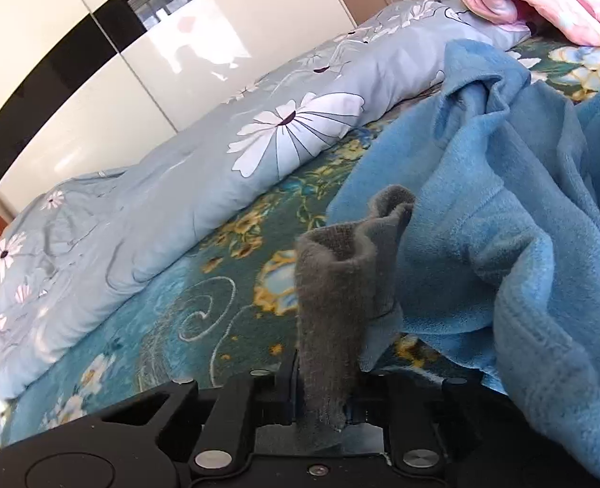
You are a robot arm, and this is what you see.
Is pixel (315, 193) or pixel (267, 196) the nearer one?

Pixel (315, 193)

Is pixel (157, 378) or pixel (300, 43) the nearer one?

Pixel (157, 378)

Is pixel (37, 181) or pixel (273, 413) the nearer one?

Pixel (273, 413)

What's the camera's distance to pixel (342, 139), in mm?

Around 463 mm

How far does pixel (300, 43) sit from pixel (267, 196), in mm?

Around 1422 mm

